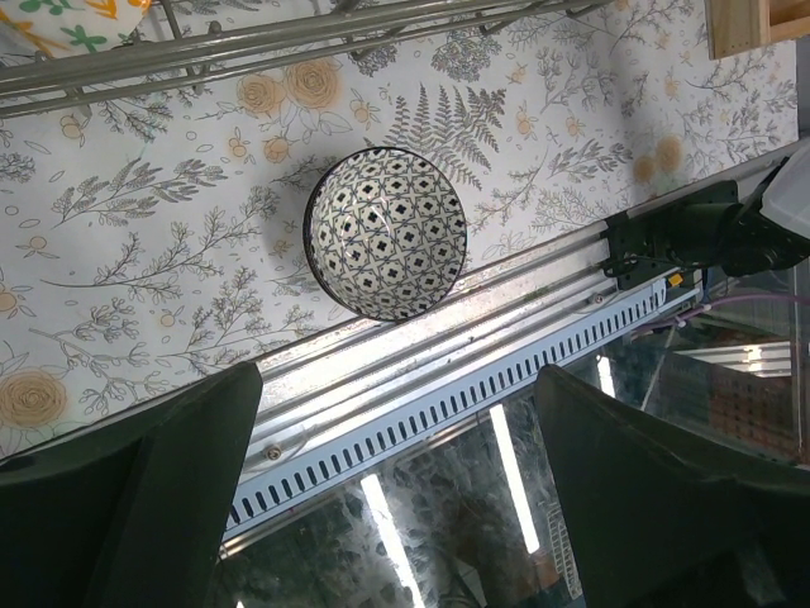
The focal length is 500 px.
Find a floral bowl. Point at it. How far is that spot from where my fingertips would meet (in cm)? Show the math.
Where the fingertips would meet: pixel (395, 372), depth ≈ 14.9 cm
Floral bowl: pixel (384, 221), depth ≈ 32.4 cm
Ahead = object depth - fingertip depth = 32.4 - 14.9 = 17.5 cm
Right of the fingertips ≈ -1.2 cm
Down from the fingertips ≈ -7.8 cm
Distance = sqrt(ahead^2 + right^2 + down^2) = sqrt(17.5^2 + (-1.2)^2 + (-7.8)^2) = 19.2 cm
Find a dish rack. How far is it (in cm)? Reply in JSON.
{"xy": [139, 69], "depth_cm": 19.2}
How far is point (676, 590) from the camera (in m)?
0.07
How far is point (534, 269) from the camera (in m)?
0.47
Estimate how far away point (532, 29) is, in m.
0.43
